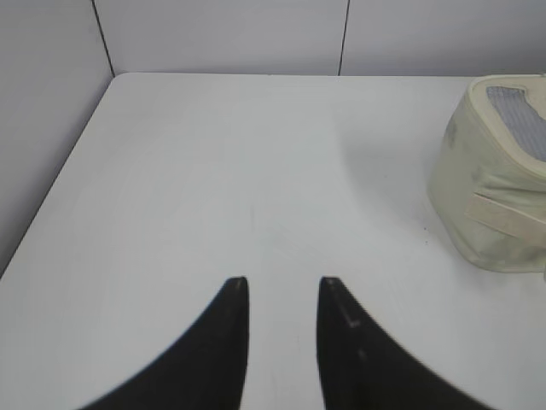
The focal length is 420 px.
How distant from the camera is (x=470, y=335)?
1.253 feet

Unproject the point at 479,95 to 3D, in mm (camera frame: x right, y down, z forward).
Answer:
(199, -93, 409)

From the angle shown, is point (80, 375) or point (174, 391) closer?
point (174, 391)

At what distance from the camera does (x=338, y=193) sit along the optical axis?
0.511 metres

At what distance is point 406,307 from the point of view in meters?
0.401

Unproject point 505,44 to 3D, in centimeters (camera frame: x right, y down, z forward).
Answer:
(40.2, -25.3, 73.3)

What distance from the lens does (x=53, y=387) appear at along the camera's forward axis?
0.347m

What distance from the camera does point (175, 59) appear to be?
71.8 centimetres

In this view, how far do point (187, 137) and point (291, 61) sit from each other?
0.256 meters

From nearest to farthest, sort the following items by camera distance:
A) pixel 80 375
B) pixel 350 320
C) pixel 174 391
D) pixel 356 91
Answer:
pixel 174 391, pixel 350 320, pixel 80 375, pixel 356 91

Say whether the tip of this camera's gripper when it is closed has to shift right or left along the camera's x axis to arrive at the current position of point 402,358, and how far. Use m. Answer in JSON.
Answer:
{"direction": "right", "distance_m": 0.021}

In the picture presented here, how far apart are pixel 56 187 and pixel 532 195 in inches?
20.21

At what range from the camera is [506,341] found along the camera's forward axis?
377mm

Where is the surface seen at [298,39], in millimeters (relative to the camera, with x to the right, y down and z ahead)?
(42, -253, 704)

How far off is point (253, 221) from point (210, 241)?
0.055m

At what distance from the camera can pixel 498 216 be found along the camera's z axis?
0.396m

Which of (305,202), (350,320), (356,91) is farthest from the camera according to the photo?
(356,91)

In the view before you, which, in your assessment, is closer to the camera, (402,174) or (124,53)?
(402,174)

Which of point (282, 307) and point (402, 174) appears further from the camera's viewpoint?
point (402, 174)

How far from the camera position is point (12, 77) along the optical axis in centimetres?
47.0

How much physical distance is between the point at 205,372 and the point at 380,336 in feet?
0.119

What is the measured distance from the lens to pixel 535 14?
701 millimetres

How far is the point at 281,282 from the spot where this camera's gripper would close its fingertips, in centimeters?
30.5

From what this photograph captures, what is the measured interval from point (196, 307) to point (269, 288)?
0.072 metres

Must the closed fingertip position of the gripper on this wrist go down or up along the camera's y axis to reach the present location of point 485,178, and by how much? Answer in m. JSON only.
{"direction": "up", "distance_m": 0.047}

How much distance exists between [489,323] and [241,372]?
14.32 inches

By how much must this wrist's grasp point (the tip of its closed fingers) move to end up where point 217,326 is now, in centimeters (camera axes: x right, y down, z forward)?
(-1.4, -0.7, -3.1)
